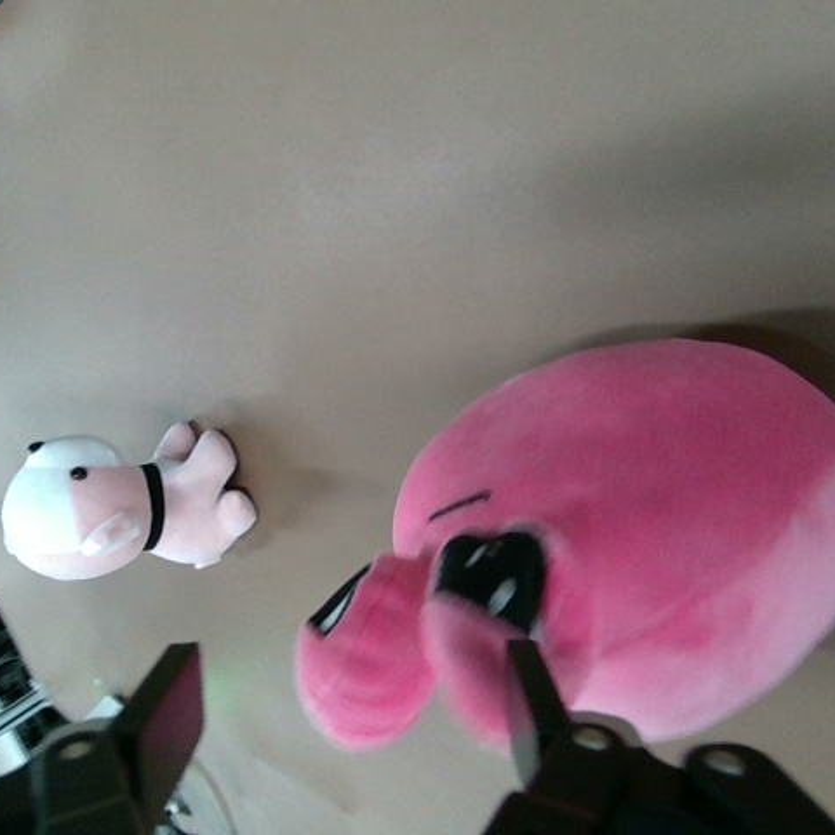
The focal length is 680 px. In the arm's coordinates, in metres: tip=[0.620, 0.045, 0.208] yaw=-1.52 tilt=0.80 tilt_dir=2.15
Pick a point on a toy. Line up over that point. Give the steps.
Toy: pixel (86, 512)
Going straight down, the gripper lands at: (409, 616)
Error right in the image ~ -0.350 m
Error up in the image ~ -0.155 m (measured parallel to the ground, though from here the point appears above the landing spot)
Image right, in the arm's axes = (cos(yaw), sin(yaw)) = (cos(-1.52), sin(-1.52)) = (0.051, -0.999)
Image up, in the arm's axes = (-sin(yaw), cos(yaw)) = (0.999, 0.051)
Move = error right * image right + error up * image up = -0.350 * (0.051, -0.999) + (-0.155) * (0.999, 0.051) = (-0.173, 0.342) m
Target = tip + move = (0.620, 0.045) + (-0.173, 0.342) = (0.447, 0.387) m
Distance to move = sqrt((-0.173)**2 + 0.342**2) = 0.383 m
Lined up to begin with (within 0.02 m)? 0.383 >= 0.02, so no
